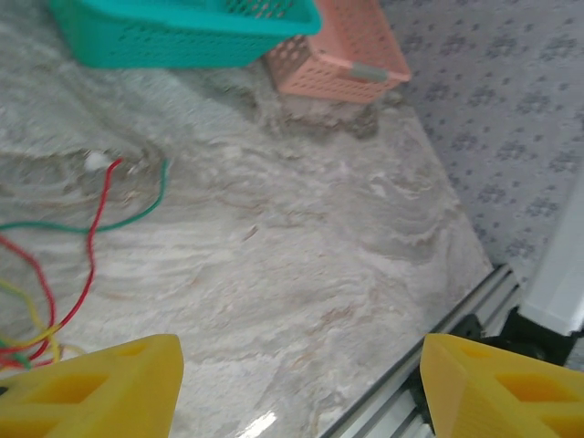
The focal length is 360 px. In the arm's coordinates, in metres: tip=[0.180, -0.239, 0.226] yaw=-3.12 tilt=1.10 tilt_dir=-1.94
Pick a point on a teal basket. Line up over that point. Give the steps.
Teal basket: pixel (110, 34)
Spot straight below the gripper: (115, 394)
Offset right in the image ≈ -0.078 m
Offset up in the image ≈ 0.244 m
Image right, in the arm's axes = (cos(yaw), sin(yaw)) = (cos(-3.12), sin(-3.12)) = (-1.000, -0.022)
Image up, in the arm's axes = (-sin(yaw), cos(yaw)) = (0.022, -1.000)
Move = offset right × image right + offset up × image up = -0.078 × (-1.000, -0.022) + 0.244 × (0.022, -1.000) = (0.083, -0.242) m
Target = tip + move = (0.180, -0.239) + (0.083, -0.242) = (0.263, -0.481) m
Length of the move = √(0.083² + (-0.242)²) = 0.256 m
Lined up already (within 0.02 m)? 0.256 ≥ 0.02, so no
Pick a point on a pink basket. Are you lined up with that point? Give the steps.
Pink basket: pixel (327, 70)
Spot straight below the gripper: (115, 394)
Offset right in the image ≈ 0.139 m
Offset up in the image ≈ 0.356 m
Image right, in the arm's axes = (cos(yaw), sin(yaw)) = (cos(-3.12), sin(-3.12)) = (-1.000, -0.022)
Image up, in the arm's axes = (-sin(yaw), cos(yaw)) = (0.022, -1.000)
Move = offset right × image right + offset up × image up = 0.139 × (-1.000, -0.022) + 0.356 × (0.022, -1.000) = (-0.131, -0.359) m
Target = tip + move = (0.180, -0.239) + (-0.131, -0.359) = (0.049, -0.598) m
Length of the move = √((-0.131)² + (-0.359)²) = 0.382 m
Lined up (within 0.02 m)? 0.382 ≥ 0.02, so no
